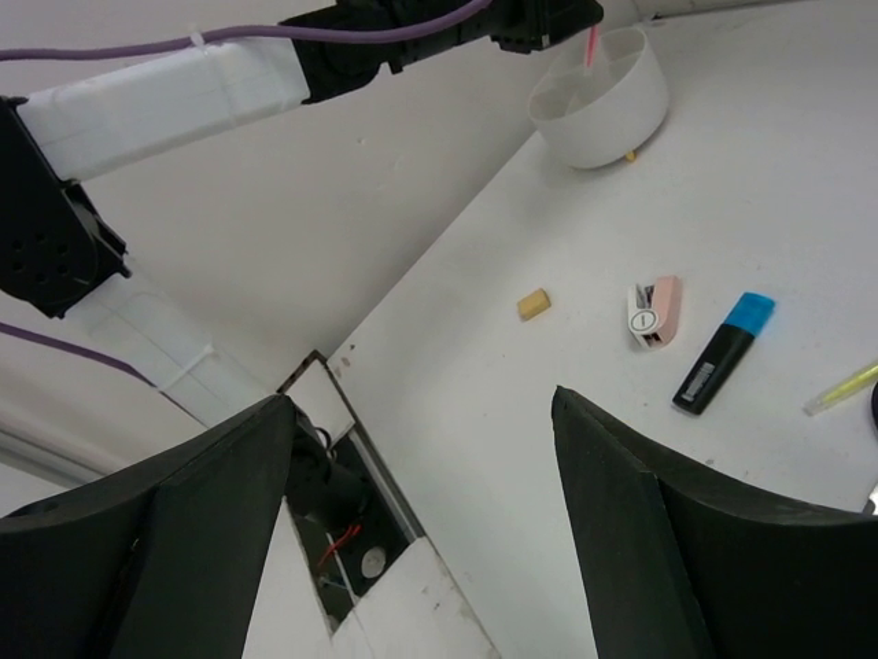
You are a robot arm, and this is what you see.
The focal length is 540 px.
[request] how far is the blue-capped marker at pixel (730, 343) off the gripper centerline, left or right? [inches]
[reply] right: 9 inches
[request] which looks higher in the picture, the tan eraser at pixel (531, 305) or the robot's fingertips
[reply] the tan eraser at pixel (531, 305)
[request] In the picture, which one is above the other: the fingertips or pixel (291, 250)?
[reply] pixel (291, 250)
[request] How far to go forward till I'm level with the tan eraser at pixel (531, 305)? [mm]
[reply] 311 millimetres
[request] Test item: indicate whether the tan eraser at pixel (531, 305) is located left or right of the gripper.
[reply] right
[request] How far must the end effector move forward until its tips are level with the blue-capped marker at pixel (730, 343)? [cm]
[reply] 17 centimetres
